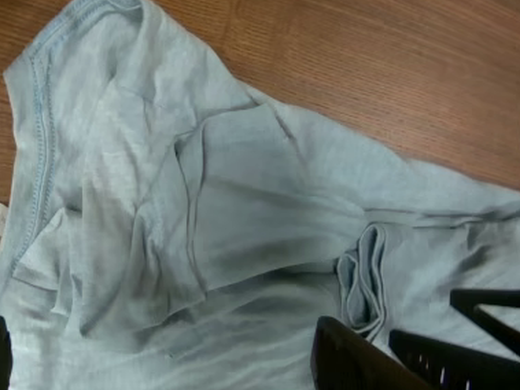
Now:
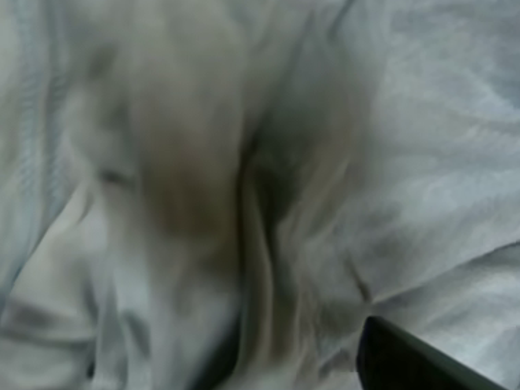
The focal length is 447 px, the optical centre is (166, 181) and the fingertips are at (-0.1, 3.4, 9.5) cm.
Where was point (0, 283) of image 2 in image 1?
[16, 255]
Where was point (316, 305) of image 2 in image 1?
[171, 284]
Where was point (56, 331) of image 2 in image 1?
[39, 282]
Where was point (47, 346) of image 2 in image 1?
[34, 287]
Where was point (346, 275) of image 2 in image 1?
[191, 272]
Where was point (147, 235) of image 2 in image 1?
[88, 238]
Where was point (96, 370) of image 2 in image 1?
[56, 303]
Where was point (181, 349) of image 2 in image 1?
[96, 291]
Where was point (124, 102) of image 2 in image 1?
[81, 175]
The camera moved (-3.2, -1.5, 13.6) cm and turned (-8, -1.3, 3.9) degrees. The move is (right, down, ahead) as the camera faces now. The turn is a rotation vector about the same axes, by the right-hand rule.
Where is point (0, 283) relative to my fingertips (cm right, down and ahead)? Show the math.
Same point in image 1: (16, 255)
Lens distortion: small
Corrected for the turn = (16, 255) rotated by (8, 1.3, -3.9) degrees = (32, 201)
Shift in y = 201 - 283 = -82 px
Pixels from centre = 201 - 181 = 20 px
Depth = (focal length * move down - pixels from centre * move ahead) / shift = (447 * (-1.5) - 20 * 13.6) / (-82) = (-670.5 - 272) / (-82) = -942.5 / (-82) = 11.5 cm
Right of the camera = (x - centre x) * depth / focal length = (0 - 166) * 11.5 / 447 = -4.3 cm
Down from the camera = (y - centre y) * depth / focal length = (283 - 181) * 11.5 / 447 = 2.6 cm
From the fingertips = (right, down, depth) - fingertips = (-4.3, 2.6, 11.5) - (-0.1, 3.4, 9.5) = (-4.2, -0.8, 2.0) cm
Is that point where the fingertips would close? no
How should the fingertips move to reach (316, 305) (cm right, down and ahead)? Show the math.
Same point in image 1: (171, 284)
Lens distortion: small
Corrected for the turn = (171, 284) rotated by (8, 1.3, -3.9) degrees = (186, 219)
Shift in x = 186 - 316 = -130 px
Pixels from centre = 186 - 166 = 20 px
Depth = (focal length * move right - pixels from centre * move ahead) / shift = (447 * (-3.2) - 20 * 13.6) / (-130) = (-1430.4 - 272) / (-130) = -1702.4 / (-130) = 13.1 cm
Right of the camera = (x - centre x) * depth / focal length = (316 - 166) * 13.1 / 447 = 4.4 cm
Down from the camera = (y - centre y) * depth / focal length = (305 - 181) * 13.1 / 447 = 3.6 cm
From the fingertips = (right, down, depth) - fingertips = (4.4, 3.6, 13.1) - (-0.1, 3.4, 9.5) = (4.5, 0.2, 3.6) cm
Is that point where the fingertips would close? no
